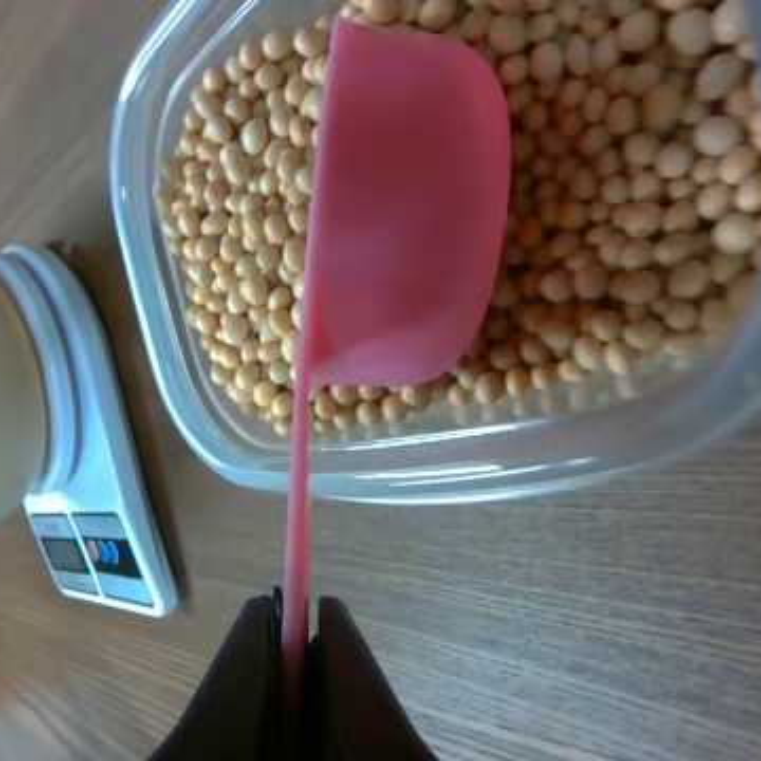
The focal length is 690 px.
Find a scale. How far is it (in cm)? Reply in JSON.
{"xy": [85, 504], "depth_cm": 38.4}
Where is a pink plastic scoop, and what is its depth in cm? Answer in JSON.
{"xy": [415, 127], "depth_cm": 11.2}
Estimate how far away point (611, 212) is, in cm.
13.2
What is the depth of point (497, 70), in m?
0.138
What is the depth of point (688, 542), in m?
0.165
